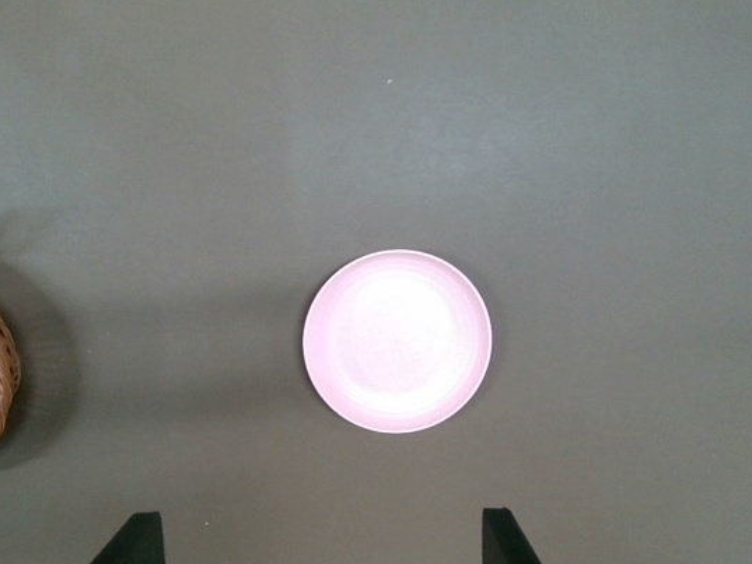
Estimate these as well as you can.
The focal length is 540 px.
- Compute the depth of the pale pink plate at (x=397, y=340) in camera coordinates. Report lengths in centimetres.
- approx. 58.3 centimetres
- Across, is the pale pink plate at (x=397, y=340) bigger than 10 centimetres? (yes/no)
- yes
